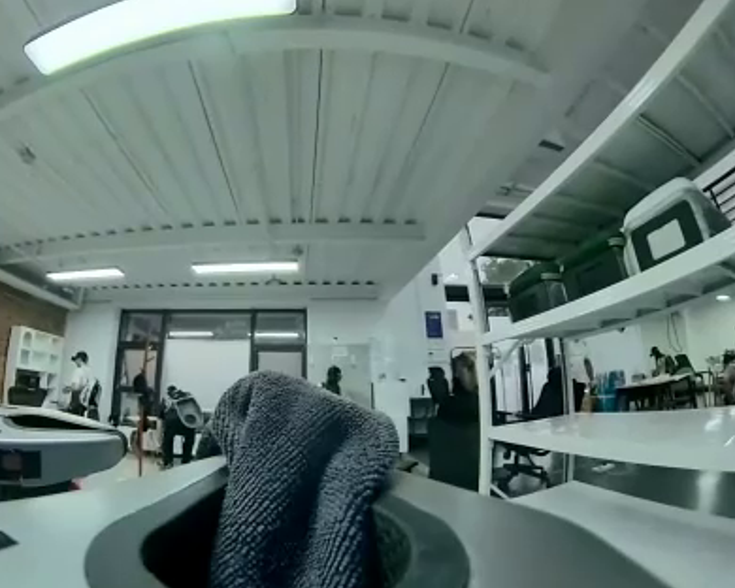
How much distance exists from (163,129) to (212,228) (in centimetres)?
129.6

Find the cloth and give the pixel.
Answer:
(291, 532)

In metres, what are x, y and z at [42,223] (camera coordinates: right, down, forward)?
(-3.534, -0.937, 1.845)

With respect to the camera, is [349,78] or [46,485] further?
[349,78]

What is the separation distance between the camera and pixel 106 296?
3.760m

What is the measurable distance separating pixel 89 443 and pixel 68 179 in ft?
9.810

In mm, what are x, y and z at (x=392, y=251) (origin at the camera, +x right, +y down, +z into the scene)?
(341, -554, 3854)

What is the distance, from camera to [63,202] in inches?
68.25

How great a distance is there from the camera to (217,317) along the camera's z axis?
441.3 centimetres

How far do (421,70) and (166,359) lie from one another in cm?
508.4

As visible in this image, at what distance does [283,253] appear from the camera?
3.579 metres

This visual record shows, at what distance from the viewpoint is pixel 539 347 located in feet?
19.005

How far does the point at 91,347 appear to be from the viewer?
3.406m

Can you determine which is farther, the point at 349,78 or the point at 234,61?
the point at 349,78

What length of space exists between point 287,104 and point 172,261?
2852 mm

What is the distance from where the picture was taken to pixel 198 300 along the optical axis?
4297 millimetres

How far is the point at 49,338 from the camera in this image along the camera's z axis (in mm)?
2808

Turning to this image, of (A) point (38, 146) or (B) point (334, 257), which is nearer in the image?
(A) point (38, 146)
